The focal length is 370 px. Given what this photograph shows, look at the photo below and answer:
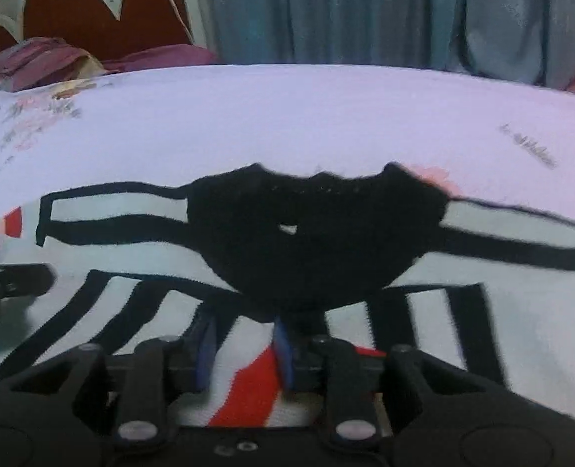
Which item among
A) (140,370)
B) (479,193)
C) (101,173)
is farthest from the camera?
(101,173)

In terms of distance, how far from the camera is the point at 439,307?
5.99 inches

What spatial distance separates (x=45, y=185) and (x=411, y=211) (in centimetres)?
28.2

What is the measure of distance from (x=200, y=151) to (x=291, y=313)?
0.164m

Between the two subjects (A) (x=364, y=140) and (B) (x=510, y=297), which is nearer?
(B) (x=510, y=297)

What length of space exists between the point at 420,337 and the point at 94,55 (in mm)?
1862

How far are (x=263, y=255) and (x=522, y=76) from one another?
55.92 inches

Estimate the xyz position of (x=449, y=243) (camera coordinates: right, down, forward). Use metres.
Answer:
(0.089, 0.006, 0.187)

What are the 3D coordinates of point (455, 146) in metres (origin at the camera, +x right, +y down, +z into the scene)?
(0.133, -0.068, 0.260)

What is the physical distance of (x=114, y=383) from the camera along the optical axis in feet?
0.261

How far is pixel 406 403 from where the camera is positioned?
0.236ft

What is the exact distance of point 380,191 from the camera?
22.0cm

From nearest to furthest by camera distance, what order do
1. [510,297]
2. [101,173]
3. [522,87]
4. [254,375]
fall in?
[254,375]
[510,297]
[101,173]
[522,87]

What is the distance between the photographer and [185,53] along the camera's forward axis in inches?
53.65

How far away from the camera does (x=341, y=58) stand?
1.312 metres

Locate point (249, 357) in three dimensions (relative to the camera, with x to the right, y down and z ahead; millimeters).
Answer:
(-14, 48, 134)

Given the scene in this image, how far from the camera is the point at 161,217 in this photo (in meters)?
0.212

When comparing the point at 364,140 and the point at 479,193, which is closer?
the point at 479,193

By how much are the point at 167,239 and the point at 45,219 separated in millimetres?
107

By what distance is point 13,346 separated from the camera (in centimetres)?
14.4

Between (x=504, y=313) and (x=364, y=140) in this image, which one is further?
(x=364, y=140)

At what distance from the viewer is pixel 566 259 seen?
0.557 ft

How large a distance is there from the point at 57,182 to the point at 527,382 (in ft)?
1.118
